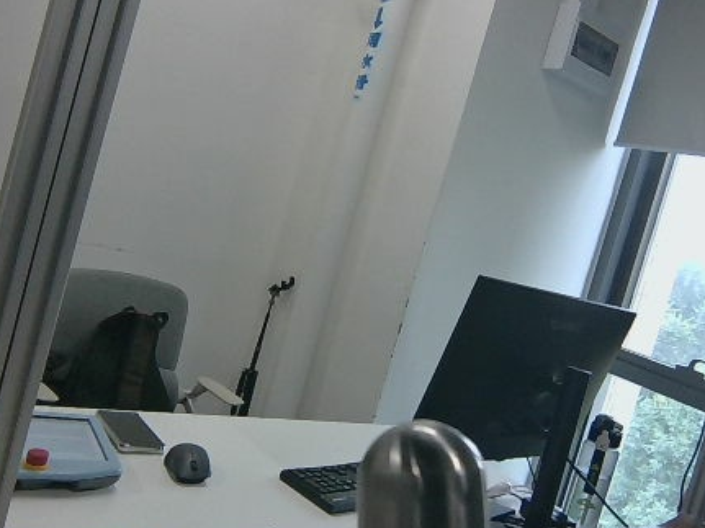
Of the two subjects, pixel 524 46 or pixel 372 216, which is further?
pixel 372 216

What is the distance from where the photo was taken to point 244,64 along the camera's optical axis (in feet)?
9.04

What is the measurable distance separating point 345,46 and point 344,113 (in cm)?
28.5

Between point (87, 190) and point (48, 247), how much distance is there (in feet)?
0.18

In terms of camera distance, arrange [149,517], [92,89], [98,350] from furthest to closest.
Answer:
1. [98,350]
2. [149,517]
3. [92,89]

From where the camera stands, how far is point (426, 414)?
3.823 ft

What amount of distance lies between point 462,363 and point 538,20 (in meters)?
1.77

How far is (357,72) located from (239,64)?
17.12 inches

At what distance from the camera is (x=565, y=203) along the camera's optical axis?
2871 millimetres

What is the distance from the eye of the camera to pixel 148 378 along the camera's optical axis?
2.11 metres

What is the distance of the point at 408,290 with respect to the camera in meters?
2.53

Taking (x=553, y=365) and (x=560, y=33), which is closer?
(x=553, y=365)

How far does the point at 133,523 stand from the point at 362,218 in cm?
182.4

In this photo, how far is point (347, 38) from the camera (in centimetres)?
292.8

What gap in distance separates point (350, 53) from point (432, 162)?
0.65 meters

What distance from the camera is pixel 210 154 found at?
109.09 inches

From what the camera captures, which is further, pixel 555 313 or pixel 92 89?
pixel 555 313

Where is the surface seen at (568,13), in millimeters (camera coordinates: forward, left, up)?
(2593, -742, 860)

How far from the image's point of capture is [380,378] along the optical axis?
2.58 m

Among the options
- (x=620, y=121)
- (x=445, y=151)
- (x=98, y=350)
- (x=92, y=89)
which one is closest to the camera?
(x=92, y=89)

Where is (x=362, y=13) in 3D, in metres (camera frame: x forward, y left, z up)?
(2.907, -0.038, 0.958)

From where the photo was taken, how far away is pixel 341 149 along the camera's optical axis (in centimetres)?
273.3

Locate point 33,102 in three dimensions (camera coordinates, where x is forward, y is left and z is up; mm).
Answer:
(596, 248, 126)
